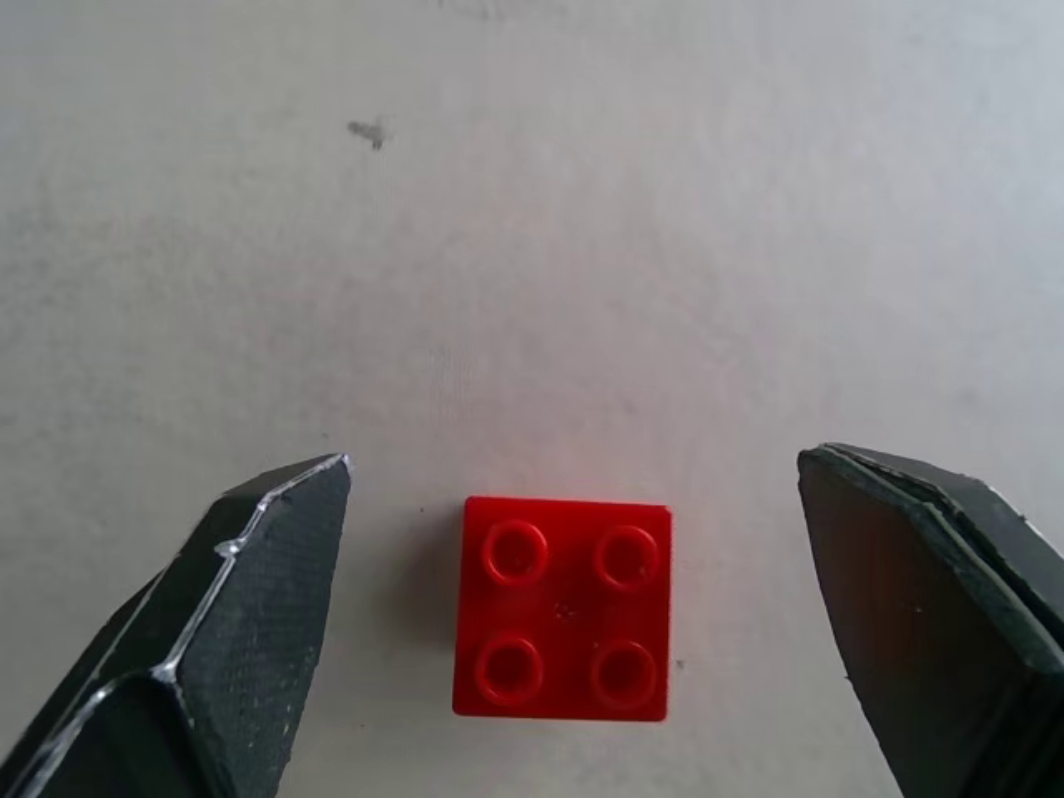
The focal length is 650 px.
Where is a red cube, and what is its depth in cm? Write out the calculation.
Location: (567, 581)
Edges: (559, 717), (570, 500)
Apparent size = sqrt((570 - 559)^2 + (717 - 500)^2) = 217 px
Actual size: about 3.2 cm
Distance = focal length * actual size / apparent size = 650 * 3.2 / 217 = 9.6 cm
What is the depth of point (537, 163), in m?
0.14
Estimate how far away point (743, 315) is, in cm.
13.6
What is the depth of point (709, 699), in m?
0.12
